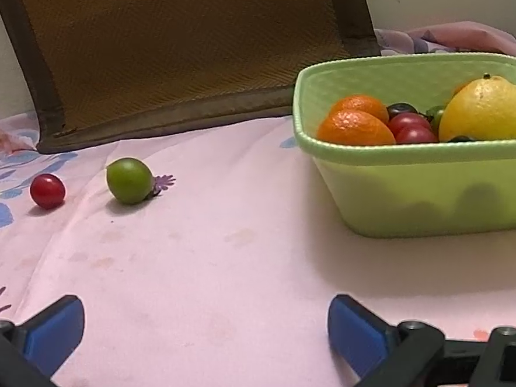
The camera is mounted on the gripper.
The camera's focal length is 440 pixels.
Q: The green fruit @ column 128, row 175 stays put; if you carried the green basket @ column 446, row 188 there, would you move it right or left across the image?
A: left
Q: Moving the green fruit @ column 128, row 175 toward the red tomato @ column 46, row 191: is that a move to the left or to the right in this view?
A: left
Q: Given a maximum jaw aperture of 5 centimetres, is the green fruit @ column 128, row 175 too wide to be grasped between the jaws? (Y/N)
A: N
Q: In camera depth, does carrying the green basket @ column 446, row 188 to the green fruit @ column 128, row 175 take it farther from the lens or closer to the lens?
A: farther
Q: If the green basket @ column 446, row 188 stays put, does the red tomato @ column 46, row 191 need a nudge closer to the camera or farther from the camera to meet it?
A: closer
